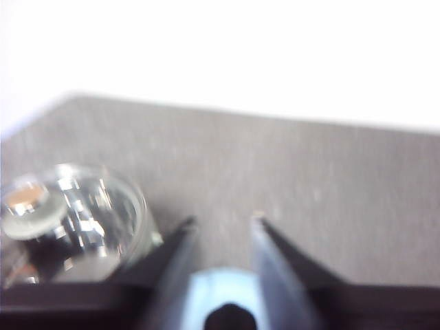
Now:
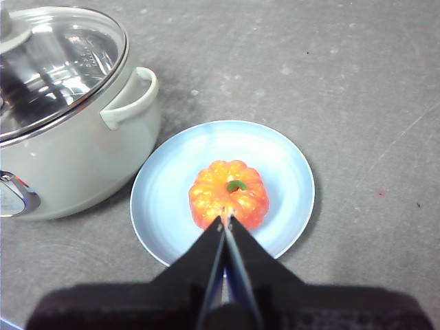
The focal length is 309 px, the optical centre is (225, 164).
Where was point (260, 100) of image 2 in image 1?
[253, 241]
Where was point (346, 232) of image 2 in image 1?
out of view
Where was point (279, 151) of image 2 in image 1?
hidden
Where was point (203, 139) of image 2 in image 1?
[202, 285]
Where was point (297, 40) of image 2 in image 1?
[284, 180]
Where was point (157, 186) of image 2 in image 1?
out of view
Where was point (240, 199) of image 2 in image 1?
out of view
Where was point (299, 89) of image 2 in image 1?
[288, 231]
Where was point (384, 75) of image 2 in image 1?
[361, 222]
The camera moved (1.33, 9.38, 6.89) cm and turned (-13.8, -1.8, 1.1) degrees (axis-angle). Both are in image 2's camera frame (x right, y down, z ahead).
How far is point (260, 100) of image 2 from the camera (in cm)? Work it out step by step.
Match in image 1: (253, 241)
Lens distortion: small
Corrected for the turn = (253, 241) rotated by (13.8, 1.8, -1.1) degrees = (263, 165)
Shift in y = 165 - 100 = 65 px
Pixels from centre = 165 - 164 = 1 px
Depth = (focal length × move down - pixels from centre × move ahead) / shift = (309 × 9.38 - 1 × 6.89) / 65 = (2898.42 - 6.89) / 65 = 2891.53 / 65 = 44.5 cm
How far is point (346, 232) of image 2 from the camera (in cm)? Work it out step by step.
Match in image 1: out of view, so can't triangulate
Depth by eye ≈ 31.8 cm
